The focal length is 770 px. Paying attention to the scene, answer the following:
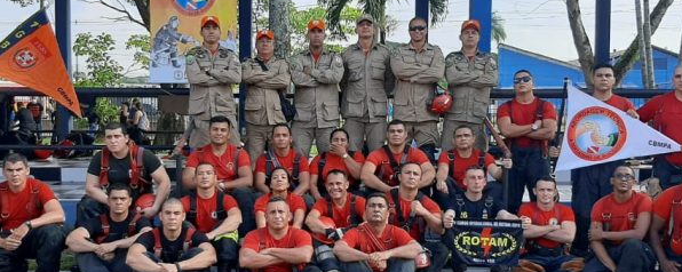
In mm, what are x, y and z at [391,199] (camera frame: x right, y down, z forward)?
(387, 483, 5876)

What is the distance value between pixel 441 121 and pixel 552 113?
1.04 meters

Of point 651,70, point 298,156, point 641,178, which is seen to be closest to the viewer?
point 298,156

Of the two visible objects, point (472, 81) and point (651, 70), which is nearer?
point (472, 81)

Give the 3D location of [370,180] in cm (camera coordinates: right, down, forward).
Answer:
(24, 36, 625)

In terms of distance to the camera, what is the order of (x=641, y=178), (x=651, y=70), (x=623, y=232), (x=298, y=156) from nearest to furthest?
(x=623, y=232)
(x=298, y=156)
(x=641, y=178)
(x=651, y=70)

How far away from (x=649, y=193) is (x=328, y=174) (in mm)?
2591

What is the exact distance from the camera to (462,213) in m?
5.93

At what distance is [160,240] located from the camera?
527 centimetres

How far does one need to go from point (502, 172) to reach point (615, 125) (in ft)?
3.15

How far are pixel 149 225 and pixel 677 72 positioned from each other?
427 centimetres

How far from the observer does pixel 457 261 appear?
571 cm

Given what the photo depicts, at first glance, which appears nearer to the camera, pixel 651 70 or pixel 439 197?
pixel 439 197

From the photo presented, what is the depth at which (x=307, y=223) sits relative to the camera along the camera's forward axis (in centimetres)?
564

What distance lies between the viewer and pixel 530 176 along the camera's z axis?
21.5 feet

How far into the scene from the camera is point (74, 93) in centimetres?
676

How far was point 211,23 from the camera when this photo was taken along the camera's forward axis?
684cm

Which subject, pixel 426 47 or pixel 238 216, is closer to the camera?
pixel 238 216

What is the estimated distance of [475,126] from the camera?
22.3 ft

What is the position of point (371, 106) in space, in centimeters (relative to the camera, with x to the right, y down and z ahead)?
(27, -26, 690)

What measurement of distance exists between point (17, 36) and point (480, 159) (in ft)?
12.6

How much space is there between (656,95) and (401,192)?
295cm

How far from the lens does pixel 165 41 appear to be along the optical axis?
7786mm
